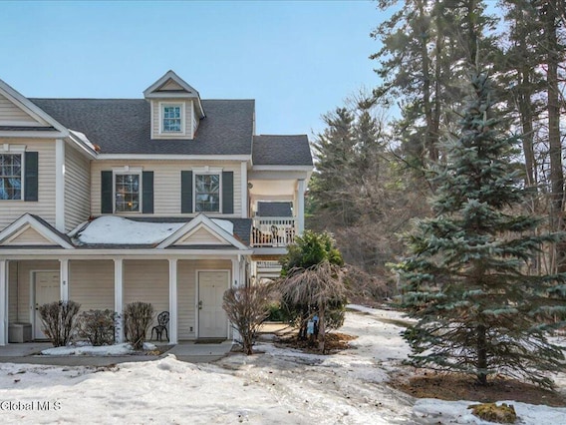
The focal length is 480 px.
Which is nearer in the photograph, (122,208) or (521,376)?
(521,376)

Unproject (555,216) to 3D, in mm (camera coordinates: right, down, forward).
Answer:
(9603, 159, 17112)

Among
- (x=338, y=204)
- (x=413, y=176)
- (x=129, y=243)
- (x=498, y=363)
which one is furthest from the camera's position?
(x=338, y=204)

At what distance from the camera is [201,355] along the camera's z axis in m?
12.2

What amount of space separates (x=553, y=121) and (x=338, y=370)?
1341 centimetres

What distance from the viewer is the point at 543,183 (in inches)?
745

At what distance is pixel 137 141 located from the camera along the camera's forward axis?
663 inches

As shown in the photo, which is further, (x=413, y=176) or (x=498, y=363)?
(x=413, y=176)

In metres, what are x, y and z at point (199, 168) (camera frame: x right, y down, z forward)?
(-2.82, -1.50, 16.35)

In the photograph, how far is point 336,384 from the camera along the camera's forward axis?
32.0 feet

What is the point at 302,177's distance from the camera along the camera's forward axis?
17.3 m

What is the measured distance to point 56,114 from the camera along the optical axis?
1840 centimetres

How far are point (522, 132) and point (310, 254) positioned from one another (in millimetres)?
11540

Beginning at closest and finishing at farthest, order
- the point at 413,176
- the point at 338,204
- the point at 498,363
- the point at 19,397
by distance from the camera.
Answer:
the point at 19,397 < the point at 498,363 < the point at 413,176 < the point at 338,204

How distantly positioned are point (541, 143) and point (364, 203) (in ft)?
45.2

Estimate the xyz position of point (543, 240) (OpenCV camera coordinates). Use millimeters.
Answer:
(5201, 567, 9692)

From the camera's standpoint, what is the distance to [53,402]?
7.98m

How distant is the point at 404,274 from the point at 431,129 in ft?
53.8

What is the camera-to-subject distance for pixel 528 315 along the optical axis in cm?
955

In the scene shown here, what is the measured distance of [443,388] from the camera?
989 centimetres

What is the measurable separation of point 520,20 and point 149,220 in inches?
625

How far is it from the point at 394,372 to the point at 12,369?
850 centimetres

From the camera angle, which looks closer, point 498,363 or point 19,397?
point 19,397
